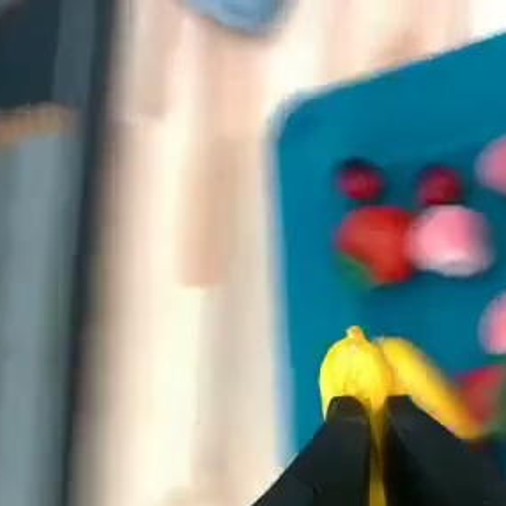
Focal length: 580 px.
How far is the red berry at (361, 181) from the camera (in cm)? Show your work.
Real size ≈ 2.2 cm
Edge pixels: (338, 181), (383, 181)
Size in pixels = 383 - 338 = 45 px
Distance from the camera = focal length * real size / size in pixels = 580 * 2.2 / 45 = 28.4 cm
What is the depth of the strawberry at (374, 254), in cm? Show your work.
Real size ≈ 3.7 cm
Edge pixels: (373, 206), (376, 283)
Size in pixels = sqrt((376 - 373)^2 + (283 - 206)^2) = 77 px
Distance from the camera = focal length * real size / size in pixels = 580 * 3.7 / 77 = 27.9 cm
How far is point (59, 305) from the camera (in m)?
0.386
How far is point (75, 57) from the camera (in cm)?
40.8
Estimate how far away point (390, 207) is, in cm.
29.8
